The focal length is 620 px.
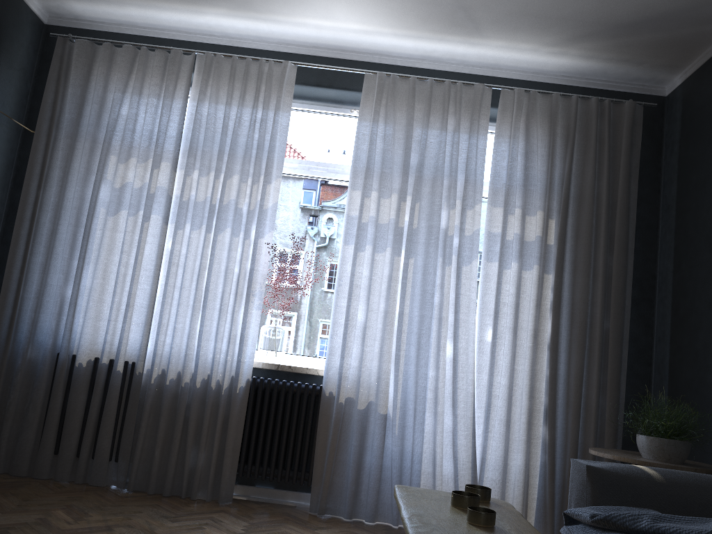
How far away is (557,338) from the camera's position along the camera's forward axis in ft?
12.2

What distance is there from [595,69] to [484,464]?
2.65 metres

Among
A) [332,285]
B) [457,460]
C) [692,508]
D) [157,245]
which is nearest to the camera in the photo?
[692,508]

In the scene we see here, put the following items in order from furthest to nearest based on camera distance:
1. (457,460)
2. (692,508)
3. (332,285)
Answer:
(332,285)
(457,460)
(692,508)

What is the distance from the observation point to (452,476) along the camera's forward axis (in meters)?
3.62

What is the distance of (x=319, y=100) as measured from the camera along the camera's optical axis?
4406 mm

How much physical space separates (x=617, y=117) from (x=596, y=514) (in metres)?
2.70

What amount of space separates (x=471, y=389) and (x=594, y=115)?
1919 mm

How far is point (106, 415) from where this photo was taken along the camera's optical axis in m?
3.66

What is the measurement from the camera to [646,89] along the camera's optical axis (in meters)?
4.20

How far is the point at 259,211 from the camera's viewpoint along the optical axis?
12.6 ft

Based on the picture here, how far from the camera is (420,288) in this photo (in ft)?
12.5

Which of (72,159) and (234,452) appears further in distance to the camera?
(72,159)

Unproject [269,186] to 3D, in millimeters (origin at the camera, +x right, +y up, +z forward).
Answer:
(-544, 567, 3876)

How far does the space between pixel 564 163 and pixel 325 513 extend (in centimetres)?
262

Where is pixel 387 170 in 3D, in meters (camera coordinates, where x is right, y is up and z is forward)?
(0.20, 0.67, 3.89)

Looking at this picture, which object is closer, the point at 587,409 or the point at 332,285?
the point at 587,409

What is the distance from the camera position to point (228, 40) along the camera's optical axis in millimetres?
4233

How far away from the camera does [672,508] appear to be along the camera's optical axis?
2463 millimetres

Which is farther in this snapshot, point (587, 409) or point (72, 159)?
point (72, 159)

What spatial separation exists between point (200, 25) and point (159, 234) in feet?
4.78

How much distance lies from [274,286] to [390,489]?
1.44 m

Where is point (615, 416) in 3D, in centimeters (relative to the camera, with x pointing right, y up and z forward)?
(154, -83, 367)
